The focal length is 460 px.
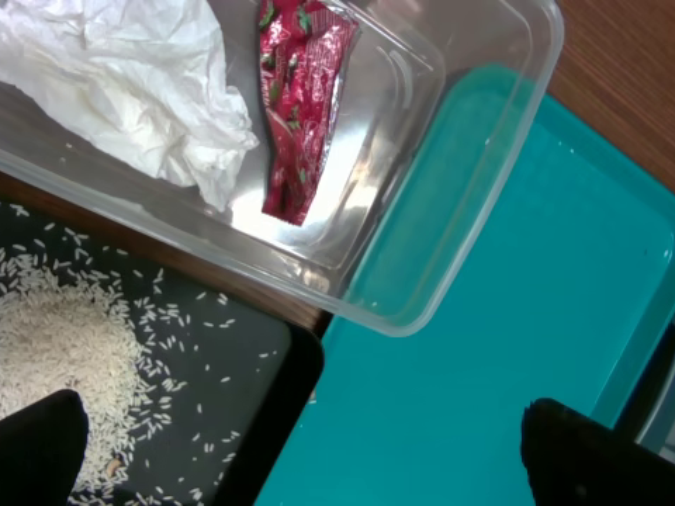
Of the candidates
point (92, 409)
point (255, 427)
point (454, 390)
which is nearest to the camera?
point (92, 409)

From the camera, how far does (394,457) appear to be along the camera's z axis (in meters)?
0.369

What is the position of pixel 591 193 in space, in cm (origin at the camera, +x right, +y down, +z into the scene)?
(21.1, -5.0, 39.5)

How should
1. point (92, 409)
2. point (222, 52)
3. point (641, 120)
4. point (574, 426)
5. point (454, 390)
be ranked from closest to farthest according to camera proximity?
1. point (574, 426)
2. point (222, 52)
3. point (92, 409)
4. point (454, 390)
5. point (641, 120)

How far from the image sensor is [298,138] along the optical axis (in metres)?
0.260

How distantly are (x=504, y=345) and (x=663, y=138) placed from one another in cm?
23.3

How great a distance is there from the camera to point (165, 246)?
11.09 inches

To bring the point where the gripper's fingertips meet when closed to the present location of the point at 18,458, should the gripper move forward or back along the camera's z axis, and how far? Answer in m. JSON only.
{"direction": "back", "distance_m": 0.025}

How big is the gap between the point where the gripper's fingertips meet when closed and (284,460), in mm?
271

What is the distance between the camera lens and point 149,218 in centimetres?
27.0

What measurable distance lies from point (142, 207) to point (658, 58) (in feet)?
1.422

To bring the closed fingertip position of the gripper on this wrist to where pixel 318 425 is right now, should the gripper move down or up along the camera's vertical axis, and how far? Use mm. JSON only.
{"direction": "down", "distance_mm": 95}

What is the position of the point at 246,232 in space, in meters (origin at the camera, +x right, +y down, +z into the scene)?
(-0.060, -0.013, 0.297)

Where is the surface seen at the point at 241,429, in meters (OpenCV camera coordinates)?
(-0.069, 0.125, 0.319)

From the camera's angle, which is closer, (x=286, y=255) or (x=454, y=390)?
(x=286, y=255)

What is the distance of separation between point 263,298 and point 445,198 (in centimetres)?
14.7

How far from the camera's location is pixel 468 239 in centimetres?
23.5

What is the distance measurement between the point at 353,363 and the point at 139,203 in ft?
0.616

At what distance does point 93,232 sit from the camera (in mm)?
265

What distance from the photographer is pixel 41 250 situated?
0.256 meters

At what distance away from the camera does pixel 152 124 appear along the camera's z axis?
0.790ft

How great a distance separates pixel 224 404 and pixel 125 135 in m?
0.187

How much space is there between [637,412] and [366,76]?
381 millimetres

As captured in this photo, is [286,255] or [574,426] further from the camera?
[286,255]

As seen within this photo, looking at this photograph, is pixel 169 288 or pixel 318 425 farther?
pixel 318 425

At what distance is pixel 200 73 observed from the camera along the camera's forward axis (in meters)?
0.249

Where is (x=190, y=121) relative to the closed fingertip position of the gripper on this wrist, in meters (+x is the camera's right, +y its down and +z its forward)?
(-0.073, -0.106, 0.149)
